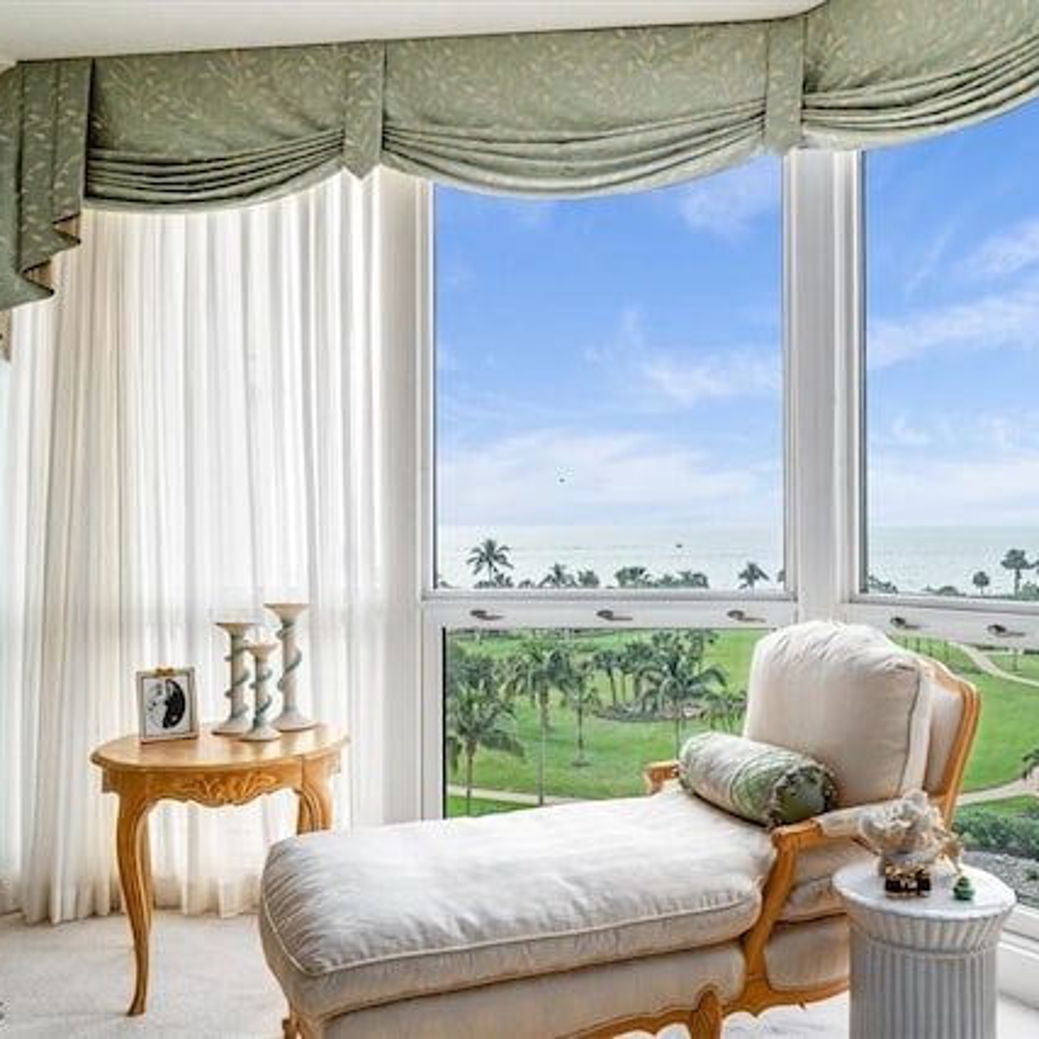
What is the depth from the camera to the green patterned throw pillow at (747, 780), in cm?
235.9
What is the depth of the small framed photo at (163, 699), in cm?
289.6
